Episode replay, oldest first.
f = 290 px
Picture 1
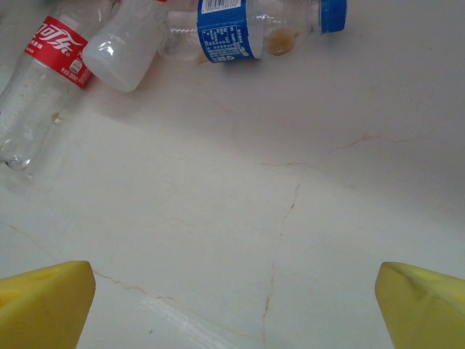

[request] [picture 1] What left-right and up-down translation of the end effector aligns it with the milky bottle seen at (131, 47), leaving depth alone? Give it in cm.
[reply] The in-plane displacement between the gripper axis and the milky bottle seen at (131, 47) amounts to 9.7 centimeters left and 5.9 centimeters up.
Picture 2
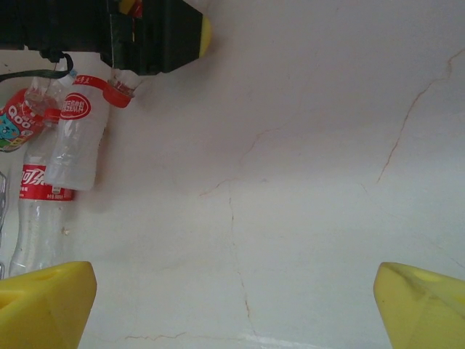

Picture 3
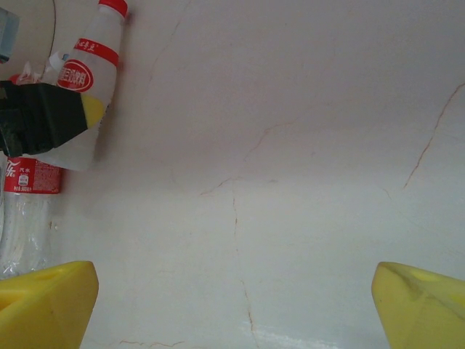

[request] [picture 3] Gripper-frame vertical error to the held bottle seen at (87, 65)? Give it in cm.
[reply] In the end effector frame, the vertical misalignment between the approach axis and the held bottle seen at (87, 65) is 4.0 centimeters up.
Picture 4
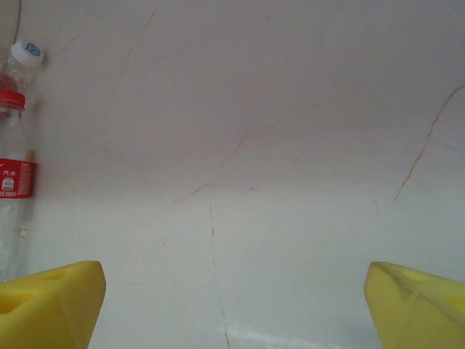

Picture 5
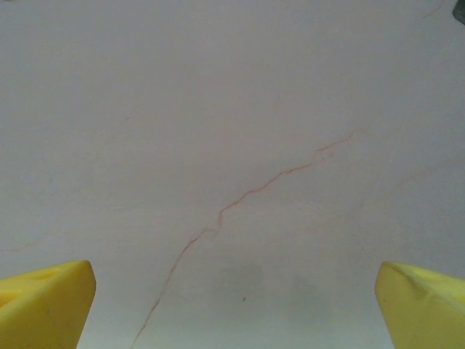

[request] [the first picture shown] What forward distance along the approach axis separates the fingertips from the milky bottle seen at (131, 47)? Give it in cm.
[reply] The forward offset of the milky bottle seen at (131, 47) from the gripper's fingertips along the tool axis is 22.1 centimeters.
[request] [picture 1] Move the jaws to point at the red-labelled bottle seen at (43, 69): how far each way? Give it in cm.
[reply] To face the red-labelled bottle seen at (43, 69) head-on, the hand should translate 19.6 centimeters left and 3.8 centimeters up.
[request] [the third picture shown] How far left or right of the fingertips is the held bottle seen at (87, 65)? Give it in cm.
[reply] The off-center distance of the held bottle seen at (87, 65) from the gripper centerline is 16.0 centimeters left.
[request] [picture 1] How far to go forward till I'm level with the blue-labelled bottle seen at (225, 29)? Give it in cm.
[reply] The remaining forward travel before the fingers are even with the blue-labelled bottle seen at (225, 29) is 18.1 centimeters.
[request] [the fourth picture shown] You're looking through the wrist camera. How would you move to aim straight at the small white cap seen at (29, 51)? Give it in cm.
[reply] To point right at the small white cap seen at (29, 51), I need to shift 25.4 centimeters left and 5.1 centimeters up.
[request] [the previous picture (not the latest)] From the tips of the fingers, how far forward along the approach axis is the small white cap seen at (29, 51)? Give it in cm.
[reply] Projected onto the approach axis, the distance from the fingertips to the small white cap seen at (29, 51) comes to 31.0 centimeters.
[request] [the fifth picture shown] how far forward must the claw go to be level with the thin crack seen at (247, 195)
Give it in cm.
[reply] Along the gripper's pointing direction, the thin crack seen at (247, 195) lies ahead of the fingertips by 7.9 centimeters.
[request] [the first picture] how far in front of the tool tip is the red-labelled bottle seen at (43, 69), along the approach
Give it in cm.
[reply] Ignoring sideways offset, the red-labelled bottle seen at (43, 69) is ahead of the fingertips along the approach axis by 23.7 centimeters.
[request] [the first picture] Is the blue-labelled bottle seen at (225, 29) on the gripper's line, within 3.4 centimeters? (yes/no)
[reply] No
